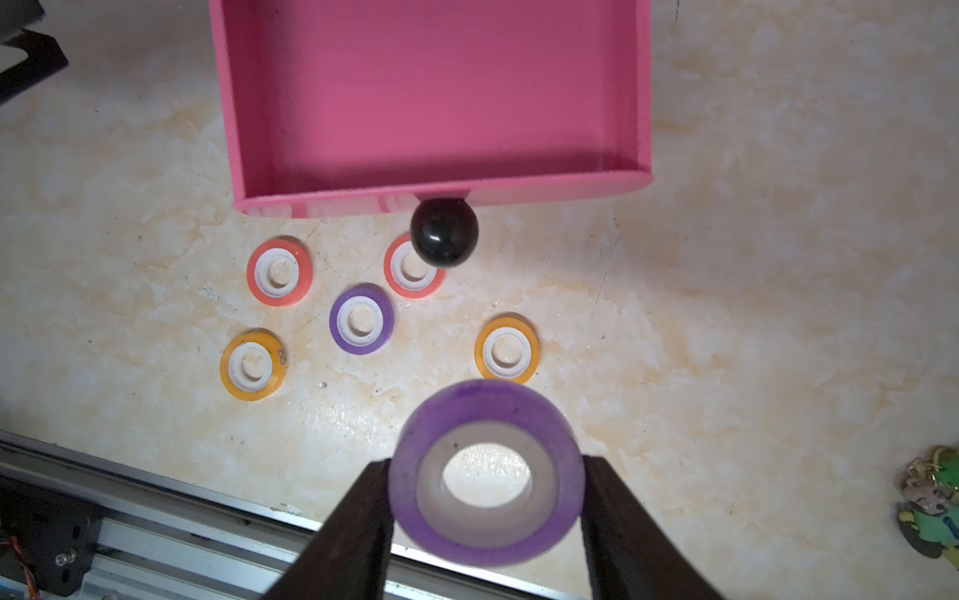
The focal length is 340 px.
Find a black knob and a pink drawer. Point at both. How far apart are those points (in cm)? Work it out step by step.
Black knob: pixel (443, 232), depth ≈ 14.5 cm
Pink drawer: pixel (228, 103), depth ≈ 14.3 cm
Offset across the image ≈ 10.5 cm
Depth offset = 14.5 - 14.3 = 0.2 cm
Straight-line distance = √(offset across the image² + depth offset²) = √(10.5² + 0.2²) = 10.5 cm
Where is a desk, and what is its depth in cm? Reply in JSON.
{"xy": [753, 290], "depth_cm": 28.1}
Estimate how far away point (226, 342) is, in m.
0.298
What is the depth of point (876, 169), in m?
0.280
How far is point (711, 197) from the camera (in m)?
0.285
